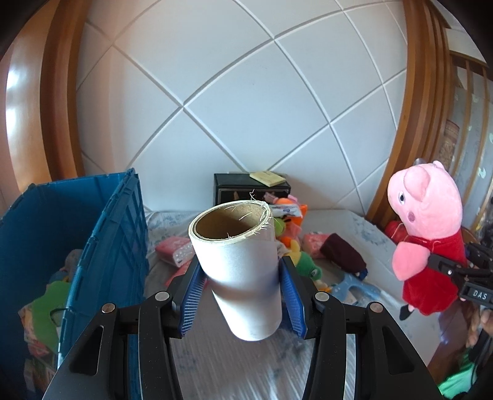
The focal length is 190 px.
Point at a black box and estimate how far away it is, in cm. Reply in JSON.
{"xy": [226, 184], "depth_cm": 67.1}
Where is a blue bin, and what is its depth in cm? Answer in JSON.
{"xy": [95, 214], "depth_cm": 43.2}
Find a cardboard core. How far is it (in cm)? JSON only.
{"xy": [223, 222], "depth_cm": 12.3}
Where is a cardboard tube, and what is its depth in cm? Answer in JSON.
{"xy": [247, 261], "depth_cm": 9.0}
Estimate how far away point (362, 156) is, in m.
0.841
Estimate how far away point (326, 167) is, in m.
0.842
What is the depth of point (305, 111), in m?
0.671
